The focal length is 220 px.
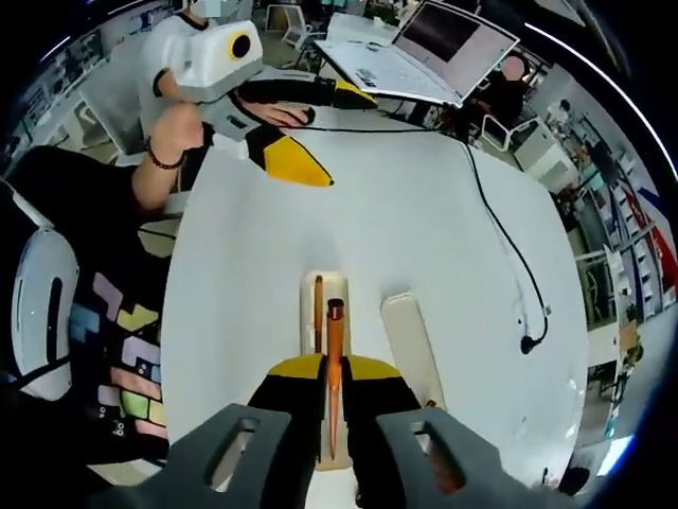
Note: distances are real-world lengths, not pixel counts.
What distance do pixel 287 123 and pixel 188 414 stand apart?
0.47 meters

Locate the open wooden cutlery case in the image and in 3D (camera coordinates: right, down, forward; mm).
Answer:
(318, 292), at (-21, 45, 261)

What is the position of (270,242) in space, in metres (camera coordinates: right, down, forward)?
(-0.084, -0.015, 0.279)

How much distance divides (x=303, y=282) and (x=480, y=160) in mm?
573

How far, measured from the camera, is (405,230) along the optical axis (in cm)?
32.8

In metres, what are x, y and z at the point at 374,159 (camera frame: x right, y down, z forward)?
(0.070, -0.172, 0.380)

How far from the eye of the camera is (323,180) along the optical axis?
0.14m

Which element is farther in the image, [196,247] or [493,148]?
[493,148]

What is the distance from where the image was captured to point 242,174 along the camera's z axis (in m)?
0.31

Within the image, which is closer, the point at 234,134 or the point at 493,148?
the point at 234,134

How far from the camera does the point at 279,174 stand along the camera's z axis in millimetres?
136

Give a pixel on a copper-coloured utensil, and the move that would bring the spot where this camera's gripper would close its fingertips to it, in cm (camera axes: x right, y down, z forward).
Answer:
(335, 367), offset (-1.2, 0.8, -1.4)

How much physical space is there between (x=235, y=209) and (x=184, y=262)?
0.335 feet

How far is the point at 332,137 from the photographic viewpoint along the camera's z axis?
15.12 inches

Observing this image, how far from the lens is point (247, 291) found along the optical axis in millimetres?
249

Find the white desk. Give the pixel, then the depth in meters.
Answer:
(423, 213), 0.350 meters

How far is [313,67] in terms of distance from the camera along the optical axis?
1742 mm

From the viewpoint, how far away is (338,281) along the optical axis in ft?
0.90

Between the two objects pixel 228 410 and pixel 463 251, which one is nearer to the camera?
pixel 228 410

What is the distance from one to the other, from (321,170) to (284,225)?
168 millimetres
